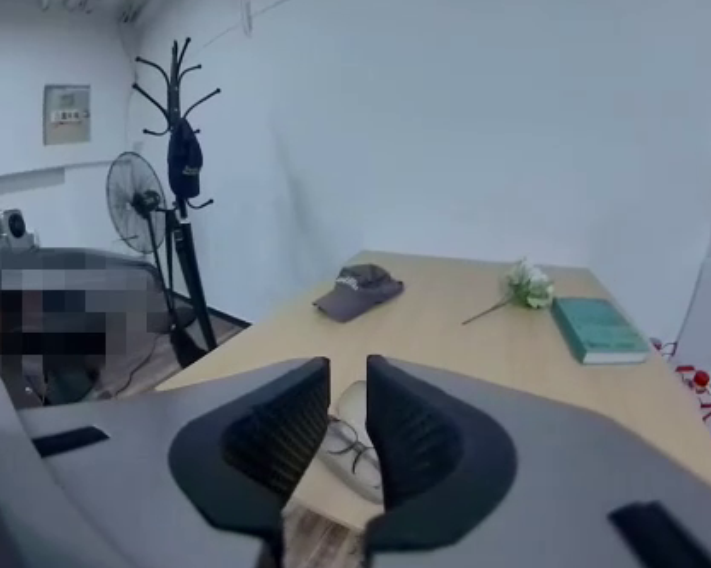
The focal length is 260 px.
Q: Using depth, how far is the point at (246, 147) from the point at (343, 150)?
a) 0.45 m
b) 0.73 m
A: b
Q: Which of these two is further from the camera: the point at (246, 147), the point at (508, 103)?
a) the point at (508, 103)
b) the point at (246, 147)
A: b
Q: Tell me the distance from the viewpoint to the point at (244, 312).
a) 4.09 m
b) 2.10 m
A: b
